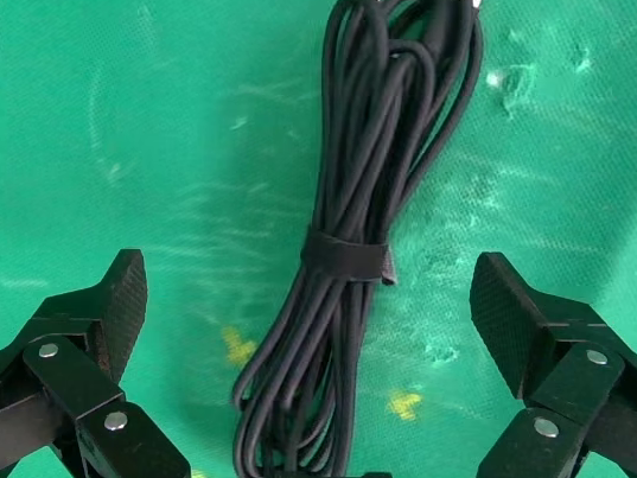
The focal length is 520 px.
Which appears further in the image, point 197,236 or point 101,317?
point 197,236

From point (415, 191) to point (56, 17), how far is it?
137mm

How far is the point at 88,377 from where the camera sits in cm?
9.4

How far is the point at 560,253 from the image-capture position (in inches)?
7.05

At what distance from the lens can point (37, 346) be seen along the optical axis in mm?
102

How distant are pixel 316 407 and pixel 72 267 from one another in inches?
4.00

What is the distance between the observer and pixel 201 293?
18.4cm

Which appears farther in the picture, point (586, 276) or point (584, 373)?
point (586, 276)

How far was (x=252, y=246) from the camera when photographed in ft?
0.594

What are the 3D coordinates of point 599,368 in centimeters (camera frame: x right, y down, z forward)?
(5.5, 2.5, 10.5)

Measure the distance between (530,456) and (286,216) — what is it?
0.115 meters

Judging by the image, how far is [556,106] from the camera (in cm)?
17.1

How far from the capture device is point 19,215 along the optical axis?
18.1cm

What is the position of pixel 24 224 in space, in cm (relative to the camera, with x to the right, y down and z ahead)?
(-10.8, -0.5, 18.2)

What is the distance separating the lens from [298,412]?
0.570 ft

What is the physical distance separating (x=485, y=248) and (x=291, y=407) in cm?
8.5

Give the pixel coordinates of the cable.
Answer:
(369, 201)
